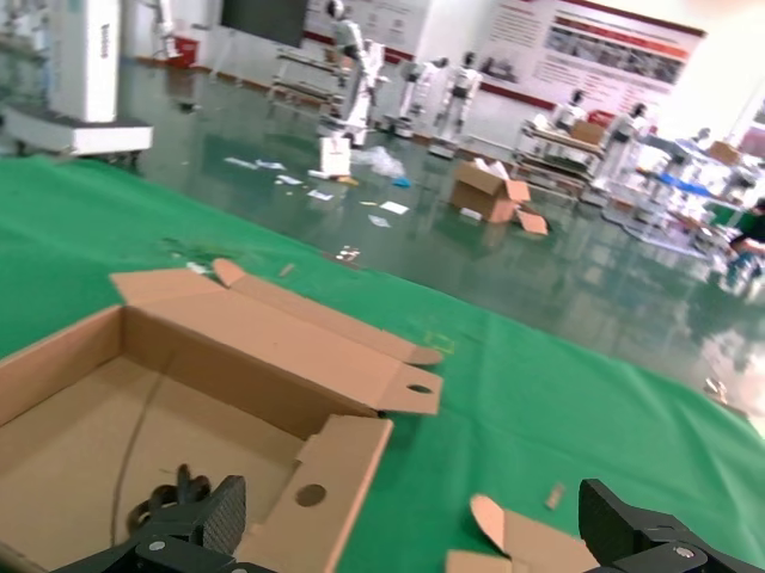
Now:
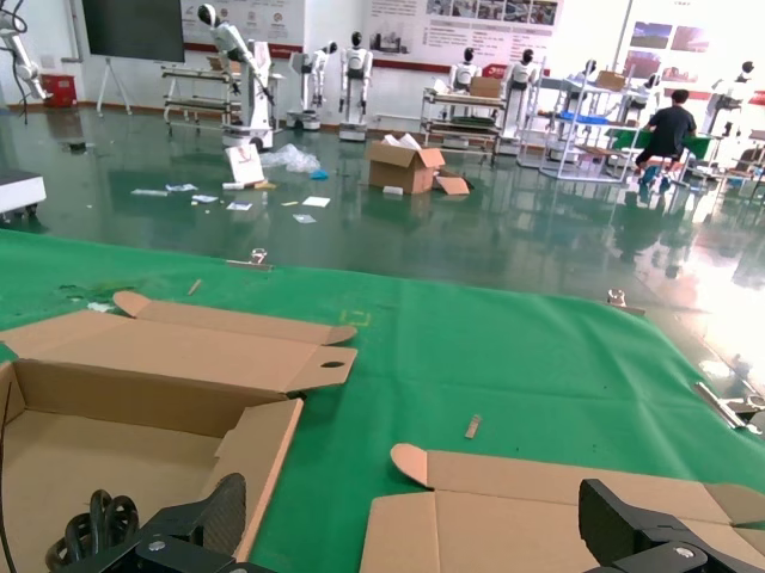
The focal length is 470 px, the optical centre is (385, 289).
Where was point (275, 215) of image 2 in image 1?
[349, 211]
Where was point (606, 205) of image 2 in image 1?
[685, 280]
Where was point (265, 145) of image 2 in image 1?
[357, 142]
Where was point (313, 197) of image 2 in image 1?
[392, 202]
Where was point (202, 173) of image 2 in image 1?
[290, 155]
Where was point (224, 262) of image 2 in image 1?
[317, 251]
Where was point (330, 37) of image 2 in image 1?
[443, 52]
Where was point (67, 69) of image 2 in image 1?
[194, 34]
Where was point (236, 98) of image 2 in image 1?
[339, 92]
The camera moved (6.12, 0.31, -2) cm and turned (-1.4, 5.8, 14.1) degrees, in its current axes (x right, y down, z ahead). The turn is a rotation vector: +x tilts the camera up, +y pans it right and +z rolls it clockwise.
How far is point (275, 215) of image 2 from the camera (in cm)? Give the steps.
In image 1: (349, 211)
Lens distortion: small
Corrected for the turn = (349, 211) rotated by (1.4, -5.8, -14.1) degrees = (281, 215)
Parallax in x = 281 - 275 = 6 px, too small to triangulate
Depth by eye ~ 340.6 cm
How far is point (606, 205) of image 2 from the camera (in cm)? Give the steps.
In image 1: (685, 280)
Lens distortion: small
Corrected for the turn = (685, 280) rotated by (1.4, -5.8, -14.1) degrees = (611, 206)
Parallax in x = 611 - 606 = 5 px, too small to triangulate
Depth by eye ~ 457.9 cm
